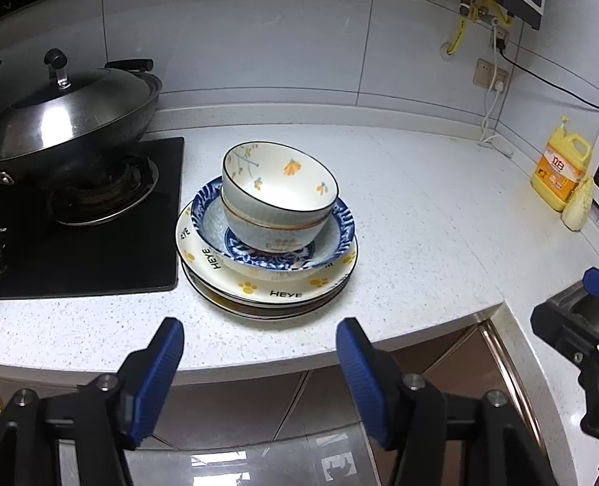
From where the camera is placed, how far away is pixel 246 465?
79.8cm

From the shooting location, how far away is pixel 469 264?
418mm

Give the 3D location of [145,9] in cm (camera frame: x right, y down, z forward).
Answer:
(-29.6, -48.5, 42.2)

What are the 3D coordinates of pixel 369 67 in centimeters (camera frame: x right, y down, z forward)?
(18.9, -43.6, 65.6)

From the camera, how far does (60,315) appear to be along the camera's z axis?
0.864 feet

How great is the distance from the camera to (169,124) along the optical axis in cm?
61.2

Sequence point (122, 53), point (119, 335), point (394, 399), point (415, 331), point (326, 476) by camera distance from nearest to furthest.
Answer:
point (394, 399)
point (119, 335)
point (415, 331)
point (122, 53)
point (326, 476)

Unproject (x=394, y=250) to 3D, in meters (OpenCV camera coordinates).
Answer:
(0.135, 0.011, 0.417)

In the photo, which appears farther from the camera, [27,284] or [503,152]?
[503,152]

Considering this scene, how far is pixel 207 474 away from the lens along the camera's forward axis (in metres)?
0.748

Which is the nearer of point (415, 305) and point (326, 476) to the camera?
point (415, 305)

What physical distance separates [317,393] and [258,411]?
0.113 meters

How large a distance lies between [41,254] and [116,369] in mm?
226

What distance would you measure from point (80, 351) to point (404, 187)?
575mm

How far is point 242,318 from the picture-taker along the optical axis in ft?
1.014

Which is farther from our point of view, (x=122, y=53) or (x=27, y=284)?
(x=122, y=53)

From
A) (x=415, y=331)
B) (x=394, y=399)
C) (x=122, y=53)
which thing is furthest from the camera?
(x=122, y=53)

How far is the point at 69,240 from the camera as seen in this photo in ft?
1.124

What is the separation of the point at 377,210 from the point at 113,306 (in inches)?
16.00

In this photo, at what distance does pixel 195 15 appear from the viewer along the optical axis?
1.537 feet

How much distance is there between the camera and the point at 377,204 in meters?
0.495

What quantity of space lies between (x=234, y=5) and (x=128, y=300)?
59.6cm

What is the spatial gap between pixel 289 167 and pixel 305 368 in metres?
0.226
